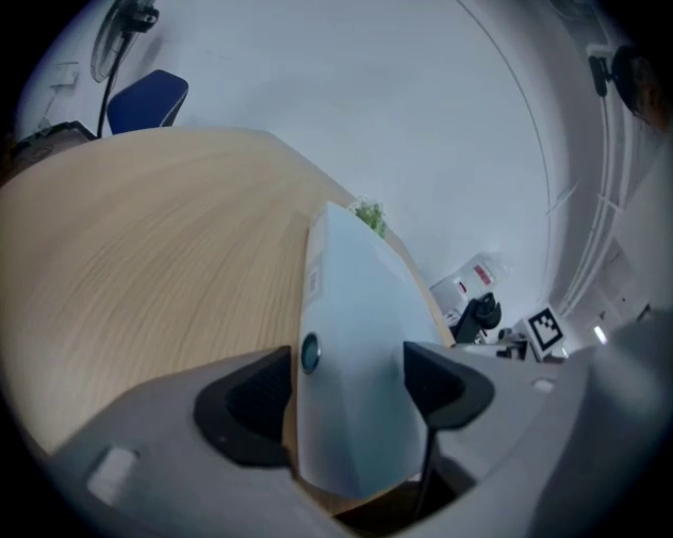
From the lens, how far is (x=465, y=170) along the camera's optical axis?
67.0 cm

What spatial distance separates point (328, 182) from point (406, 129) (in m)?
0.466

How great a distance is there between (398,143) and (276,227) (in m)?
0.774

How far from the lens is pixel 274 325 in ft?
0.440

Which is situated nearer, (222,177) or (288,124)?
(222,177)

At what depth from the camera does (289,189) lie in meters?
0.330

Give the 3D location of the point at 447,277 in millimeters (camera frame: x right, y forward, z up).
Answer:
(971, 1231, -77)

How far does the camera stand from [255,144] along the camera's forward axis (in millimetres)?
377

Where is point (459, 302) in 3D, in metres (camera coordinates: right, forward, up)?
(1.013, 1.116, -0.277)

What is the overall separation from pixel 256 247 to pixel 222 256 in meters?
0.042

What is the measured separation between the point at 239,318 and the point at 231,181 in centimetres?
21.8

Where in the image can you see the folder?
(354, 327)

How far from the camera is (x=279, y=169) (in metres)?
0.366

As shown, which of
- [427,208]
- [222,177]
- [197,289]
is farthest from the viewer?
[427,208]

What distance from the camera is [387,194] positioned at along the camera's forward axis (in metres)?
0.790

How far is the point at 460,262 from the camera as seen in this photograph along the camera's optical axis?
3.661 ft

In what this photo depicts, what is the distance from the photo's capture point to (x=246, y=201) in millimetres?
208

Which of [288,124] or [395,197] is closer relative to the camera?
[288,124]
